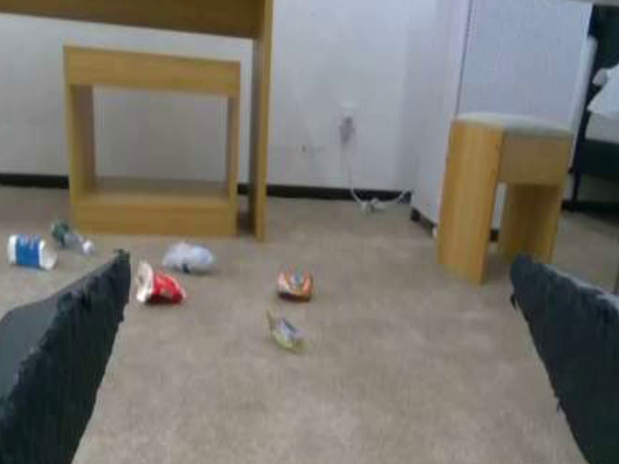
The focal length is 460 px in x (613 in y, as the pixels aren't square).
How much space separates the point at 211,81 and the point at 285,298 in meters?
0.66

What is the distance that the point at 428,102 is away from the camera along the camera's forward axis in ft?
6.59

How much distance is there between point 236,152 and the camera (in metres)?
1.62

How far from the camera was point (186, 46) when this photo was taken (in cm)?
211.1

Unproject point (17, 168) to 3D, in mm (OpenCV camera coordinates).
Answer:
(-1337, -220, 1983)

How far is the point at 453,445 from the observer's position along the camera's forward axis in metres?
0.80

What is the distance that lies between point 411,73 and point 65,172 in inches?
68.01

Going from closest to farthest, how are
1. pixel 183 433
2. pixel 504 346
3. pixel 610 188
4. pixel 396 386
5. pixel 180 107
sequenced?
pixel 183 433 → pixel 396 386 → pixel 504 346 → pixel 180 107 → pixel 610 188

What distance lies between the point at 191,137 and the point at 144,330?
1.24 meters

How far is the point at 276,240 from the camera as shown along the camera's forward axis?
1.69 metres

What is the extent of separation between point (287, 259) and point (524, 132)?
82.2 centimetres

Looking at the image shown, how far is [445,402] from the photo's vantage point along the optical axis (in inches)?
36.09

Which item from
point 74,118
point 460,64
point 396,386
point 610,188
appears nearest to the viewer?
point 396,386

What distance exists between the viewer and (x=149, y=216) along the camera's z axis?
5.159 feet

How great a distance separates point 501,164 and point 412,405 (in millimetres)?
808

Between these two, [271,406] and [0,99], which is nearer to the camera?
[271,406]

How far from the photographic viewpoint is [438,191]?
1.91 meters

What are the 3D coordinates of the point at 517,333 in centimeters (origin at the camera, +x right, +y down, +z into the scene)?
(56.3, 20.8, 123.0)

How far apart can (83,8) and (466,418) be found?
1682mm

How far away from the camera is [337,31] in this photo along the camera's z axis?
7.342 feet

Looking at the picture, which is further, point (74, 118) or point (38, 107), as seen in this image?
point (38, 107)

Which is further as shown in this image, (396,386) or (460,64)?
(460,64)

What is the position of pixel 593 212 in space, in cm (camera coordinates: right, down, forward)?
(171.5, -8.4, 279.0)
